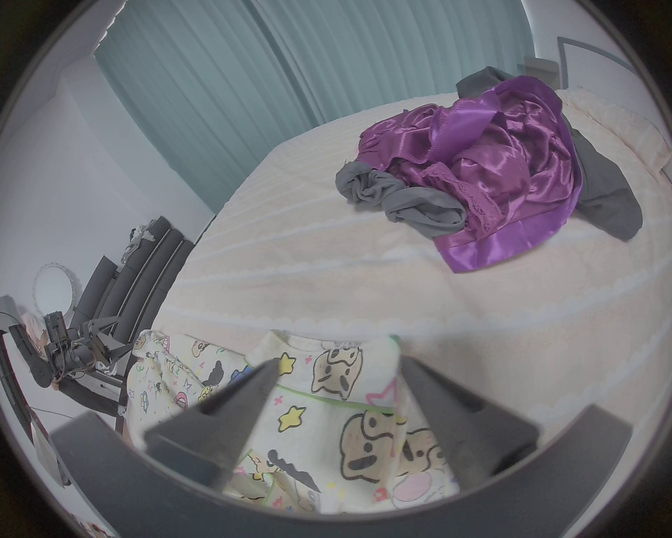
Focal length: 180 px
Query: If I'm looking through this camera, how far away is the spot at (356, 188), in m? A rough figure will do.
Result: About 0.20 m from the camera.
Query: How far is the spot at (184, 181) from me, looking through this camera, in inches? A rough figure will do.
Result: The camera is 59 in from the spot at (184, 181).
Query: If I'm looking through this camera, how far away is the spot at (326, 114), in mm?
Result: Approximately 1026 mm.
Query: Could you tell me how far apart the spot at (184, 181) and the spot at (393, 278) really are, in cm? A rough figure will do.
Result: The distance is about 238 cm.
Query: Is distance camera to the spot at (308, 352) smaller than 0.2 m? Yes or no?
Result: Yes.
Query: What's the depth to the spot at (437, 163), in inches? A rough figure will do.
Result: I'd estimate 6 in.
